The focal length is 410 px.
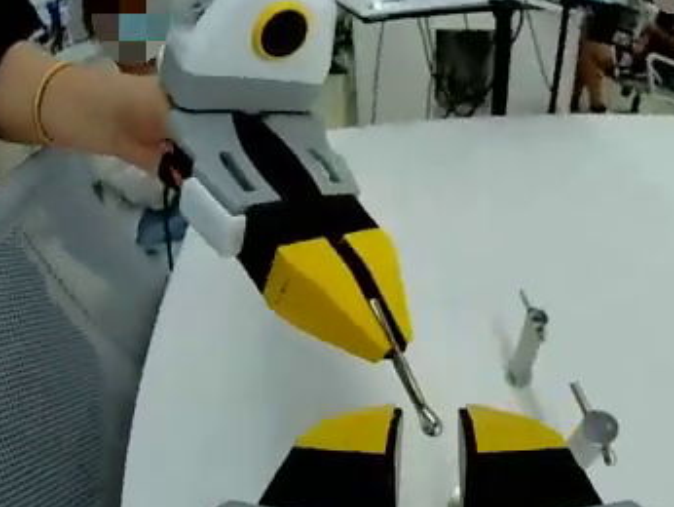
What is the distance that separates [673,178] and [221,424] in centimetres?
55.1

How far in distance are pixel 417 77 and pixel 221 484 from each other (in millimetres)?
1913

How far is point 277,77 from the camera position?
172 mm

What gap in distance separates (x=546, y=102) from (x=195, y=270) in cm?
198.2

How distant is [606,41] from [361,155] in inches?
82.55

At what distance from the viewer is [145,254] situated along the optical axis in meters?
0.37

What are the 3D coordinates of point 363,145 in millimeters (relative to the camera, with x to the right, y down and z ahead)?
(32, -137, 512)

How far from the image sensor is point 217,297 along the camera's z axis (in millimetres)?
335

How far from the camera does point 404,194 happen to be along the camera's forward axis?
416mm

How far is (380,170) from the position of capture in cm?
45.8

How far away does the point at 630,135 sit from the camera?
0.47 metres

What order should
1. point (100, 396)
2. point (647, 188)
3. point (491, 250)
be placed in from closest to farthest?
point (100, 396) → point (491, 250) → point (647, 188)

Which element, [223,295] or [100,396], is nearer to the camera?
[100,396]

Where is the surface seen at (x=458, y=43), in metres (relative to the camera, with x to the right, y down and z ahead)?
(0.600, -1.085, 1.867)

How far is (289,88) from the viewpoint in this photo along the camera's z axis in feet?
0.59

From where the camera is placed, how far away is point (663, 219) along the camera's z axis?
1.082 feet

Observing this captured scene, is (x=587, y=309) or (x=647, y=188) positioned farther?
(x=647, y=188)
